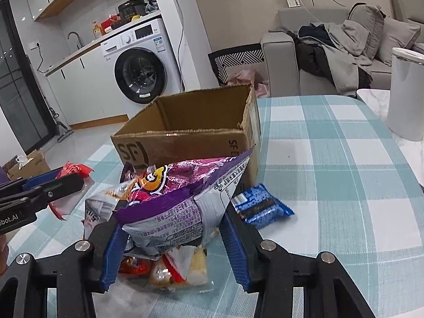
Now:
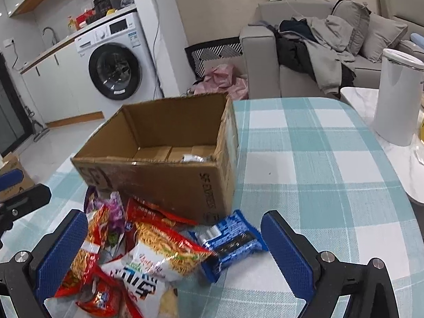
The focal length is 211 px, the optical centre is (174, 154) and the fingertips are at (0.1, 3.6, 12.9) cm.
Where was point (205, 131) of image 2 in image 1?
[231, 116]
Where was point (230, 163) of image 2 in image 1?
[254, 141]
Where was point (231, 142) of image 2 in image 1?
[255, 125]
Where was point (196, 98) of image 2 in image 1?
[223, 89]
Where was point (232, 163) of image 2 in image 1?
[256, 144]
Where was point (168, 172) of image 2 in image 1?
[202, 141]
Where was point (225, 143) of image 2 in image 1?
[250, 121]
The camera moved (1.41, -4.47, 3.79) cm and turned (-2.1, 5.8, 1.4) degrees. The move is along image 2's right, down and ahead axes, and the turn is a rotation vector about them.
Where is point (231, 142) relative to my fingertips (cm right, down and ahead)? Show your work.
In image 1: (255, 125)
Lens distortion: too large to triangulate
Estimated depth ≈ 28.4 cm
Right of the camera ≈ 8.0 cm
Down from the camera ≈ -1.6 cm
From the fingertips = (right, down, depth) - fingertips = (8.0, -1.6, 28.4) - (0.1, 3.6, 12.9) = (7.9, -5.2, 15.5) cm
Between the fingers? no
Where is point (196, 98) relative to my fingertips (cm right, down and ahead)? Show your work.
In image 1: (223, 89)
Lens distortion: too large to triangulate
Estimated depth ≈ 34.1 cm
Right of the camera ≈ 3.7 cm
Down from the camera ≈ -9.2 cm
From the fingertips = (right, down, depth) - fingertips = (3.7, -9.2, 34.1) - (0.1, 3.6, 12.9) = (3.6, -12.8, 21.2) cm
Between the fingers? no
